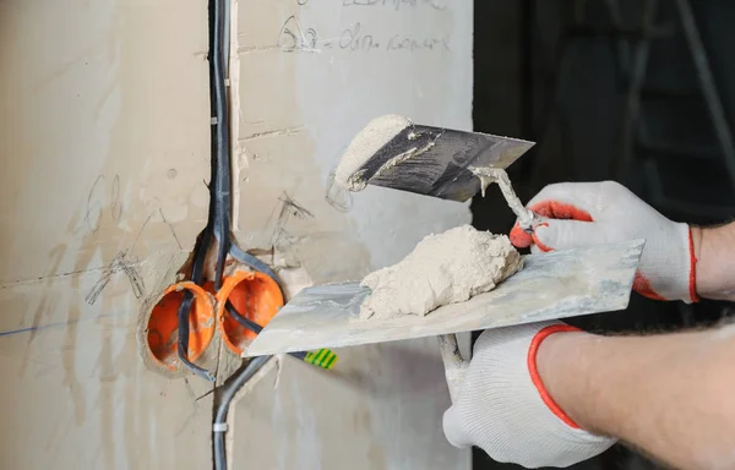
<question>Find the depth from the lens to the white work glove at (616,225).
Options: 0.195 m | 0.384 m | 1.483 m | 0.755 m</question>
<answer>0.755 m</answer>
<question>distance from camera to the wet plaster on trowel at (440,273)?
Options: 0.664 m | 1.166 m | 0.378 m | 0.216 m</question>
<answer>0.664 m</answer>
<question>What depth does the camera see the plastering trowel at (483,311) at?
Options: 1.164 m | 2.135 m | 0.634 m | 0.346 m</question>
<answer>0.634 m</answer>
